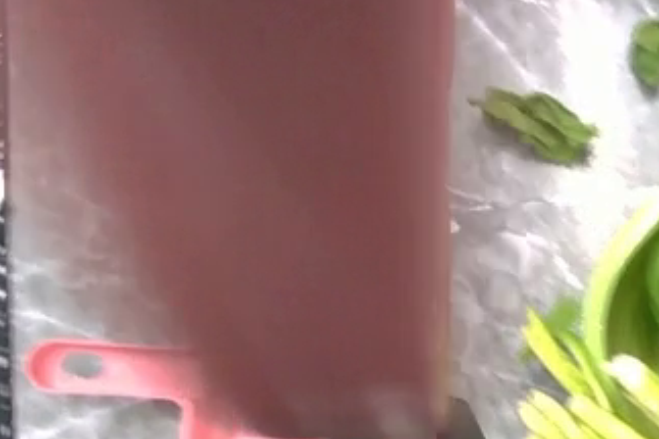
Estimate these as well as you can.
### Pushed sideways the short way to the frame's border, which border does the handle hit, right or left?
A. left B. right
A. left

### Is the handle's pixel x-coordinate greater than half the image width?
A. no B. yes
A. no

